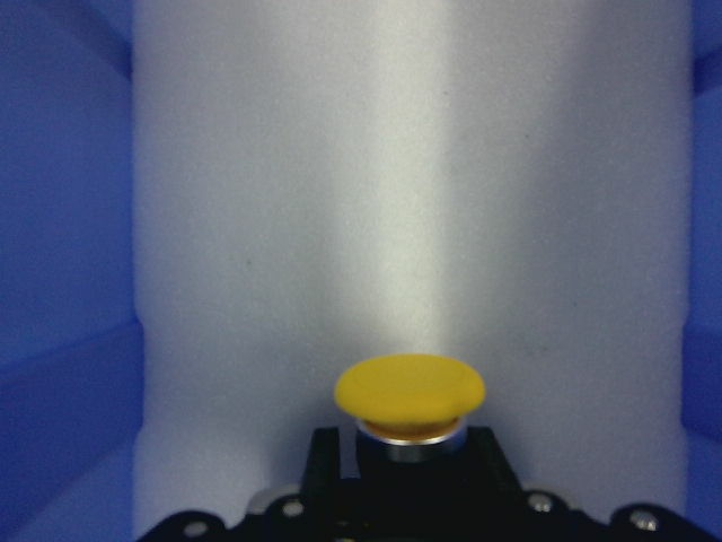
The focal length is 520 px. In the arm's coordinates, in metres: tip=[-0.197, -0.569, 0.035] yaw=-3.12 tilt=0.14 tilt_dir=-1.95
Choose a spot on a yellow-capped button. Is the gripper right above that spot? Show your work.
Yellow-capped button: at (410, 395)
Spot straight below the gripper: (402, 463)
Offset right in the picture: about 0.001 m
Offset up in the picture: about 0.024 m
Picture right, in the arm's axes = (cos(yaw), sin(yaw)) = (cos(-3.12), sin(-3.12)) = (-1.000, -0.022)
Picture up, in the arm's axes = (-sin(yaw), cos(yaw)) = (0.022, -1.000)
Move = offset right * picture right + offset up * picture up = 0.001 * (-1.000, -0.022) + 0.024 * (0.022, -1.000) = (0.000, -0.024) m
Target = tip + move = (-0.197, -0.569) + (0.000, -0.024) = (-0.197, -0.593) m
Length of the move = sqrt(0.000^2 + (-0.024)^2) = 0.024 m
Lined up (within 0.02 m)? 0.024 >= 0.02, so no
